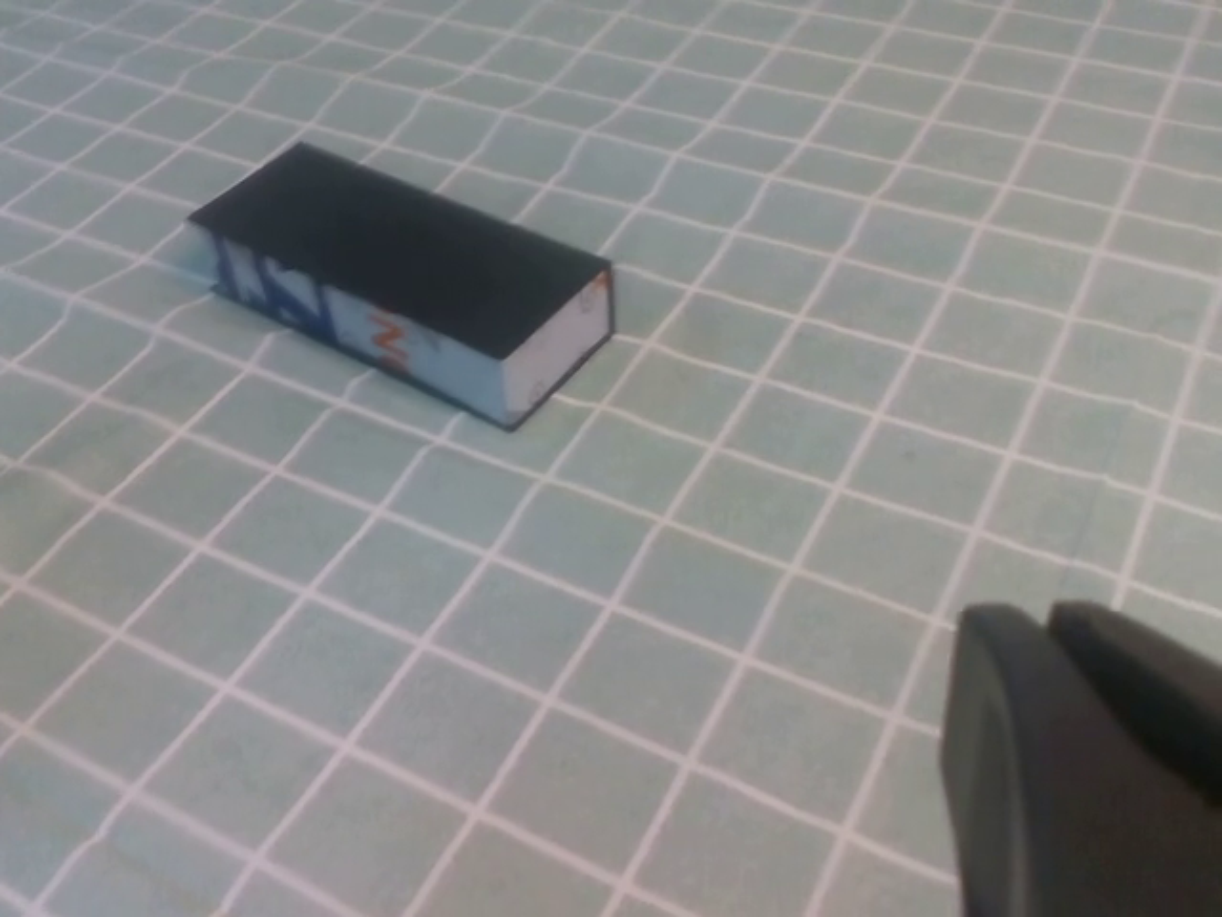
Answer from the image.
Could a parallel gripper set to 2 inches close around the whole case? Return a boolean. false
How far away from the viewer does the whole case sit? 18.5 inches
